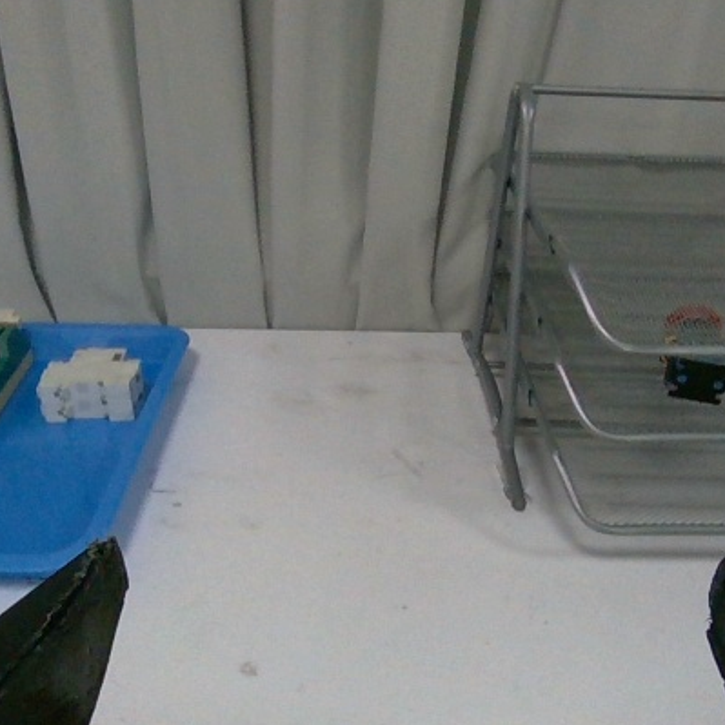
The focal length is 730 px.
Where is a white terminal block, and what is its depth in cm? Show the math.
Pixel: (99, 382)
Opposite edges: (38, 386), (142, 384)
Span in the image = √((142 − 38)² + (386 − 384)²) = 104 px
Physical span ≈ 8.5 cm
Depth = focal length × physical span / span in the image = 730 × 8.5 / 104 = 59.7 cm
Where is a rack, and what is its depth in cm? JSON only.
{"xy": [716, 231], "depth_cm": 67.0}
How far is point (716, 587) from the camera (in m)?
0.098
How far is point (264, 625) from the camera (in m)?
0.429
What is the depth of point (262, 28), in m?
0.611
